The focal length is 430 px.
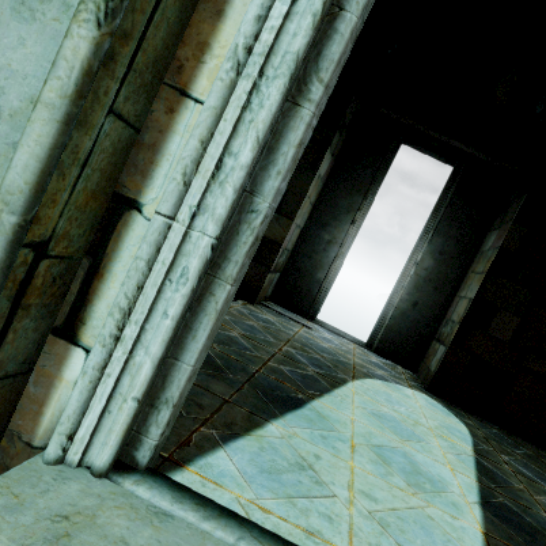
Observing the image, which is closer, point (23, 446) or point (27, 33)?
point (27, 33)

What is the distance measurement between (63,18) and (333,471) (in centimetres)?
249

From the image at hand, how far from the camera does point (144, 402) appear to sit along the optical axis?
1694 millimetres

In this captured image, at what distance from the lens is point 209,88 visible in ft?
5.11

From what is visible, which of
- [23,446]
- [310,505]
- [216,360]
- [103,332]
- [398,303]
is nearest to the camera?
[103,332]

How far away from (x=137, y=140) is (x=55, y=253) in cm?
47

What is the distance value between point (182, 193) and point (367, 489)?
208 cm

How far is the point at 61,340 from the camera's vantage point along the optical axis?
1654 millimetres

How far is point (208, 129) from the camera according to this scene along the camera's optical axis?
4.81 feet

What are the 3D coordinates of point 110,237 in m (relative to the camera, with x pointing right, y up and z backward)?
(-0.56, 0.12, -1.62)

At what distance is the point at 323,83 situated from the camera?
158 centimetres

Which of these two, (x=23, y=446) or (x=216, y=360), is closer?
(x=23, y=446)

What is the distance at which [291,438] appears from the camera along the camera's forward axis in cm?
281

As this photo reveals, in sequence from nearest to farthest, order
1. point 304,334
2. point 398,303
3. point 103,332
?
point 103,332 < point 304,334 < point 398,303

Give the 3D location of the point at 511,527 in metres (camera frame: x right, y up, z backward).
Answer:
(1.72, -1.84, -2.87)

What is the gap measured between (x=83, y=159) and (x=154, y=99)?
1.16 feet

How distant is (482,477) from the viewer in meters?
3.68

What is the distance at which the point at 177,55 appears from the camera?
1580 millimetres

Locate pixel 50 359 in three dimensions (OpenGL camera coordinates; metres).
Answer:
(-0.79, -0.32, -1.66)

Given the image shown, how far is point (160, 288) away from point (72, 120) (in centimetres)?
57

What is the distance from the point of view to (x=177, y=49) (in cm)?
158

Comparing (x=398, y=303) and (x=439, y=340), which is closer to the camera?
(x=439, y=340)

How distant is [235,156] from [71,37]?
1.77 feet
